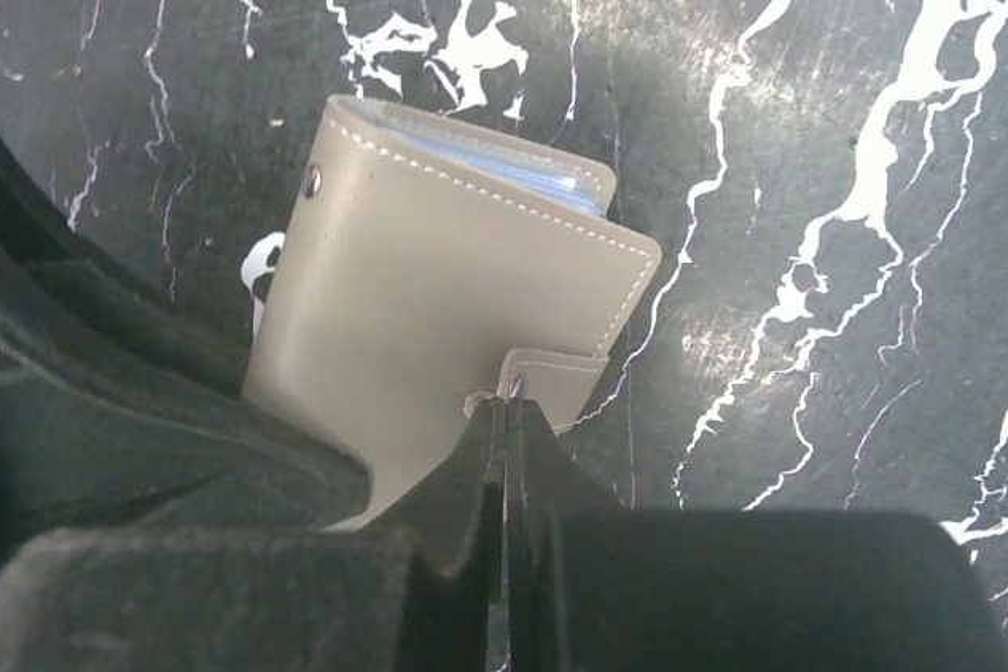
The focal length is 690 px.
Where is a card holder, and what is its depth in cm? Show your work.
Position in the image: (462, 279)
Edges: (273, 284), (596, 381)
Apparent size = √((596 - 273)² + (381 - 284)²) = 337 px
True size ≈ 7.8 cm
Depth = focal length × true size / apparent size = 690 × 7.8 / 337 = 16.0 cm
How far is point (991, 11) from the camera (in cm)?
14.6
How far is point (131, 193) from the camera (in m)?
0.186
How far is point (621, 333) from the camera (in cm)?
18.0
